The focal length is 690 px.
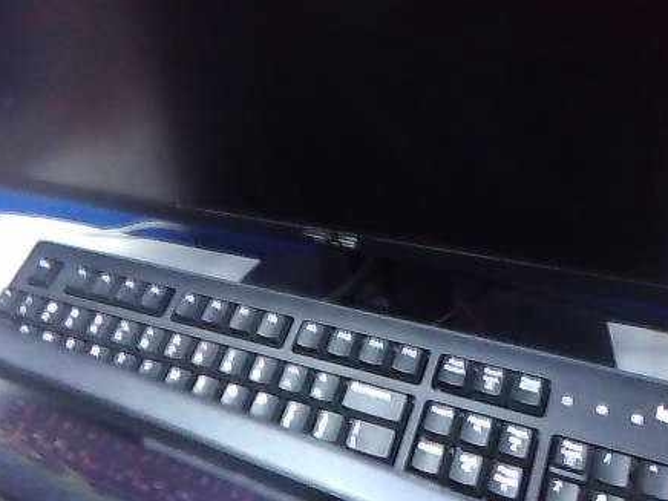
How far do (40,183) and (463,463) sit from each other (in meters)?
0.27

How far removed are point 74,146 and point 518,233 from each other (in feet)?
0.72

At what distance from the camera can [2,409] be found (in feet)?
1.38

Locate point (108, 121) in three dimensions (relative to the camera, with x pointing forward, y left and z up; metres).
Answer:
(0.333, 0.105, 0.060)

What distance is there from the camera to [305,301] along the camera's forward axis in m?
0.39

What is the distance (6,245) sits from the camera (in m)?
0.60

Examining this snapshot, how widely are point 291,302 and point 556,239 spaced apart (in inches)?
6.72

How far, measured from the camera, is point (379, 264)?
36.9 cm

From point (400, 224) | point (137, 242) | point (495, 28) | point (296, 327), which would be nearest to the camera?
point (495, 28)

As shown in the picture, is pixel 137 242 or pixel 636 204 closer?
pixel 636 204

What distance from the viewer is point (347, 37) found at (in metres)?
0.25

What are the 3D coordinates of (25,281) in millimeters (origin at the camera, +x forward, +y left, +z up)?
(468, 200, -20)

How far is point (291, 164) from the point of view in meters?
0.30

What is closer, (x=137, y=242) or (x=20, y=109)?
(x=20, y=109)

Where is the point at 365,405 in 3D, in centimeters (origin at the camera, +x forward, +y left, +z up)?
(34.9, -1.6, -7.8)

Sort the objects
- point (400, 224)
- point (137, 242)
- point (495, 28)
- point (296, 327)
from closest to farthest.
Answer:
point (495, 28) < point (400, 224) < point (296, 327) < point (137, 242)

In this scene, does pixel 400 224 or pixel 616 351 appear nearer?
pixel 400 224

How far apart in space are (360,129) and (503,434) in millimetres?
159

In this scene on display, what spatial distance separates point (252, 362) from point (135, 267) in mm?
112

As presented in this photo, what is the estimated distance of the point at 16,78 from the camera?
0.34m

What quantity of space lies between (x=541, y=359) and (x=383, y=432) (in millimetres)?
86

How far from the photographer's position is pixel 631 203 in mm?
247

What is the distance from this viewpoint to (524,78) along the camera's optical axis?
23.3 cm
